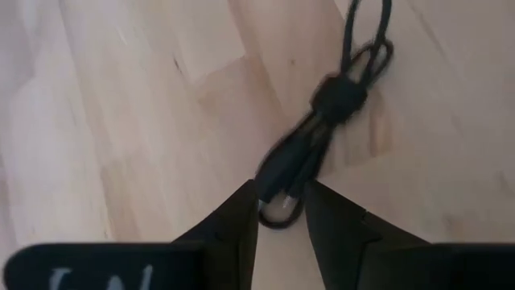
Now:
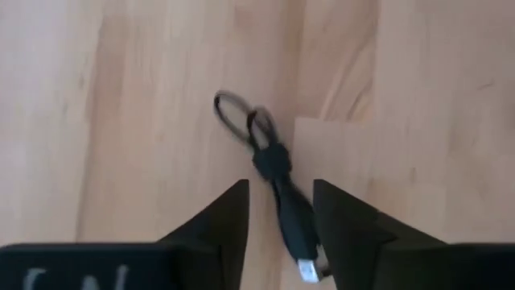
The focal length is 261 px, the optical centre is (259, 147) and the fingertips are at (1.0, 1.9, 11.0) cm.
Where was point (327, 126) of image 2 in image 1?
[350, 173]
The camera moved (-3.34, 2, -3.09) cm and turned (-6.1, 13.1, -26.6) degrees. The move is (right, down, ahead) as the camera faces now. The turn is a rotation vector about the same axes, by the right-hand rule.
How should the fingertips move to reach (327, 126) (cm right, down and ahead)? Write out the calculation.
In image 1: (350, 173)
Lens distortion: small
Corrected for the turn = (350, 173) rotated by (6.1, -13.1, 26.6) degrees = (275, 168)
Disparity in x = 275 - 327 = -52 px
Pixels from centre = 275 - 259 = 16 px
Depth = (focal length * move right - pixels from centre * move ahead) / disparity = (261 * (-3.34) - 16 * (-3.09)) / (-52) = (-871.74 - (-49.44)) / (-52) = -822.3 / (-52) = 15.8 cm
Right of the camera = (x - centre x) * depth / focal length = (327 - 259) * 15.8 / 261 = 4.1 cm
Down from the camera = (y - centre y) * depth / focal length = (126 - 147) * 15.8 / 261 = -1.3 cm
Offset = (right, down, depth) - fingertips = (4.1, -1.3, 15.8) - (1.0, 1.9, 11.0) = (3.1, -3.2, 4.8) cm
Between the fingers? no
